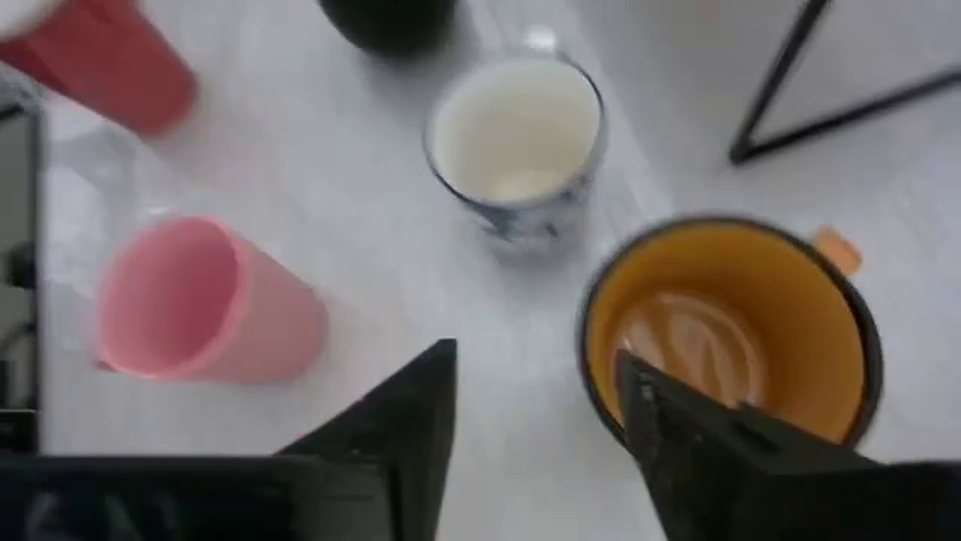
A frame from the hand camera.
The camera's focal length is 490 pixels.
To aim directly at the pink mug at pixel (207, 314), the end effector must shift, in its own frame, down.
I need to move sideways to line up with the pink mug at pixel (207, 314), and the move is 19 cm left.
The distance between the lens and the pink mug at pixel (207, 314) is 31 cm.
